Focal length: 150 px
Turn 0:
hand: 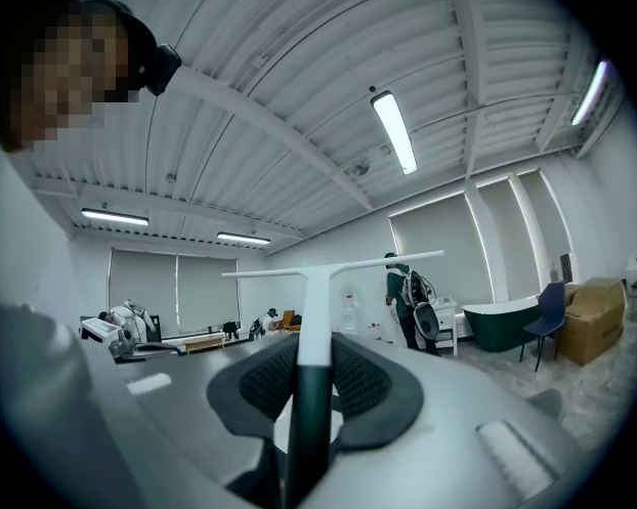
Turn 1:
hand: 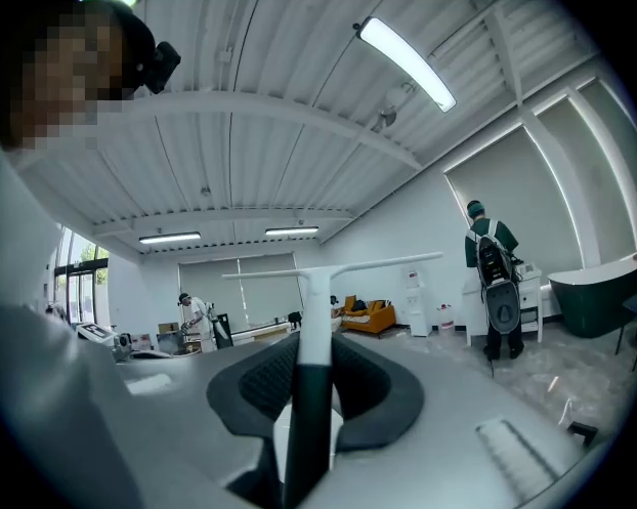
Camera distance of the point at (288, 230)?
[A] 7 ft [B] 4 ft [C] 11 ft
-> C
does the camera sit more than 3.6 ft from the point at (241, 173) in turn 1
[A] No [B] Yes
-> B
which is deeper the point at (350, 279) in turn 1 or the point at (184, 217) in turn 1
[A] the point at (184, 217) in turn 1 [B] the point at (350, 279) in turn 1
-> B
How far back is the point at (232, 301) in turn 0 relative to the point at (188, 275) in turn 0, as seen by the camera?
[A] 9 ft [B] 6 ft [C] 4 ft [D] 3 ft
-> D
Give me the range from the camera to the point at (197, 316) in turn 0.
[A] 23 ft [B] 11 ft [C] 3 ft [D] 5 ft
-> B
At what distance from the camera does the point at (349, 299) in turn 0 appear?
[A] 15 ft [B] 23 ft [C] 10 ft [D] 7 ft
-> C
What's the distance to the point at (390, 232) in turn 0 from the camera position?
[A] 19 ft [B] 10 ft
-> B
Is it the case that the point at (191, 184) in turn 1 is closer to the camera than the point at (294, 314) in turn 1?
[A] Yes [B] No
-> A
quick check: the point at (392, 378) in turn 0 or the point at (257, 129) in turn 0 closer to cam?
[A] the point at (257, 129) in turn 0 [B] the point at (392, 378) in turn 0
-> B
